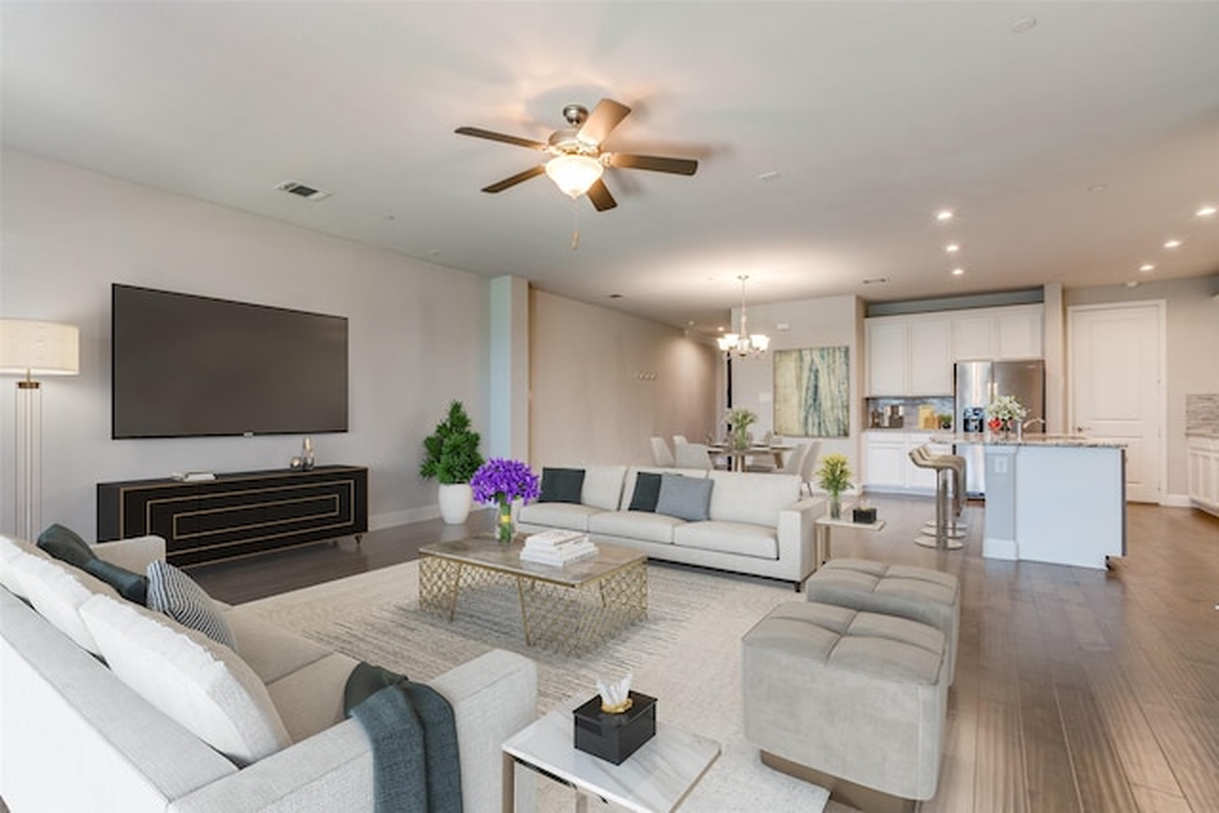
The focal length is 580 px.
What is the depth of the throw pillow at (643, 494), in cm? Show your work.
Edges: (648, 472), (642, 512)
True size: about 34.8 cm
Size in pixels = sqrt((648 - 642)^2 + (512 - 472)^2) = 40 px
Depth = focal length * true size / size in pixels = 580 * 34.8 / 40 = 504.6 cm
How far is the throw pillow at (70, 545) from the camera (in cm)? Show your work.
Edges: (43, 530), (88, 562)
True size: about 20.8 cm
Size in pixels = sqrt((88 - 43)^2 + (562 - 530)^2) = 55 px
Depth = focal length * true size / size in pixels = 580 * 20.8 / 55 = 219.3 cm
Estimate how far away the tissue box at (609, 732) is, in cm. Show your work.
Edges: (573, 727), (656, 727)
True size: about 19.6 cm
Size in pixels = 656 - 573 = 83 px
Depth = focal length * true size / size in pixels = 580 * 19.6 / 83 = 137.0 cm
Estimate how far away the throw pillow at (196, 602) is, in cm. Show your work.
Edges: (146, 595), (235, 641)
True size: about 28.3 cm
Size in pixels = sqrt((235 - 146)^2 + (641 - 595)^2) = 100 px
Depth = focal length * true size / size in pixels = 580 * 28.3 / 100 = 164.1 cm
